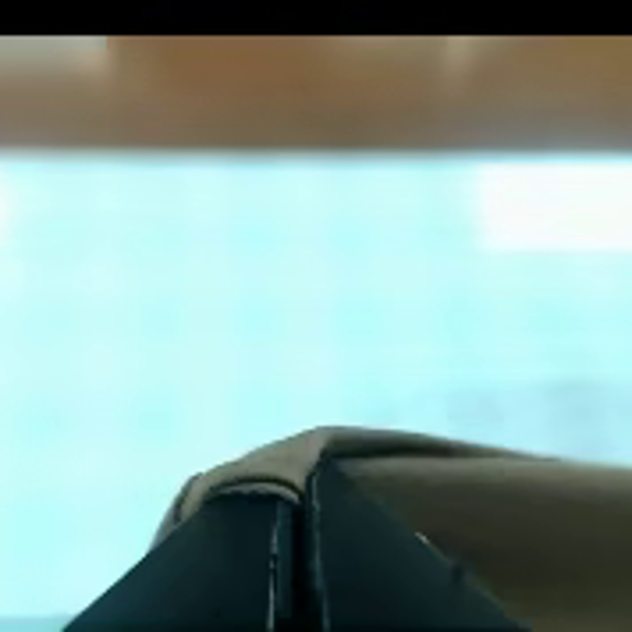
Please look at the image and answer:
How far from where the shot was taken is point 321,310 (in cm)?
63.6

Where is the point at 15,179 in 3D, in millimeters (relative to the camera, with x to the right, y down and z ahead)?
(-230, -105, 656)

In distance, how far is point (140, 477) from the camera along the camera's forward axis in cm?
56.4

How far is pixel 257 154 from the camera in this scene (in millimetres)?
683

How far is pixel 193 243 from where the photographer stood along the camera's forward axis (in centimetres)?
64.4

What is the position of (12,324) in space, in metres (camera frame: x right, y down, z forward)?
(-0.215, 0.006, 0.603)

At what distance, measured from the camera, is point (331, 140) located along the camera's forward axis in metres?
0.695

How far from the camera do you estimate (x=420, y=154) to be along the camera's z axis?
696mm

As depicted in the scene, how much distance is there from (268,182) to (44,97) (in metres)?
0.195

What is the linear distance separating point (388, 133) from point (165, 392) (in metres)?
0.284

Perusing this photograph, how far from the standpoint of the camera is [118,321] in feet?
2.012

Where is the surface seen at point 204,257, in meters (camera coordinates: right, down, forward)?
(-0.084, -0.044, 0.641)

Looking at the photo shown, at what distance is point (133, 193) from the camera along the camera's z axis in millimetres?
658

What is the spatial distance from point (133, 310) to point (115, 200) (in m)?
0.093

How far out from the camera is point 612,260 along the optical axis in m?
0.677

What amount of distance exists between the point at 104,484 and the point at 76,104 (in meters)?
0.315

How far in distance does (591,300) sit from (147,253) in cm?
34.0

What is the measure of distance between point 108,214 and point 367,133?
0.218 meters
